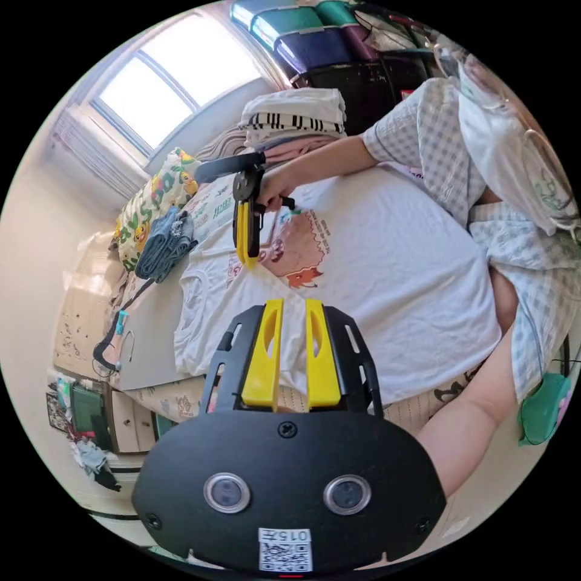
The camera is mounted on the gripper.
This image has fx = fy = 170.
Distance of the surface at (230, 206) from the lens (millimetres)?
Its depth is about 696 millimetres.

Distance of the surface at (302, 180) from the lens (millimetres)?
Its depth is about 374 millimetres.

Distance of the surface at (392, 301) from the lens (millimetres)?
Its depth is about 259 millimetres.

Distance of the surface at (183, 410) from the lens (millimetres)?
Its depth is about 410 millimetres.

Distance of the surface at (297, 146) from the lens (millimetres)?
Its depth is about 603 millimetres.

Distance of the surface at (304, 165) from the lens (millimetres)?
Its depth is about 352 millimetres.

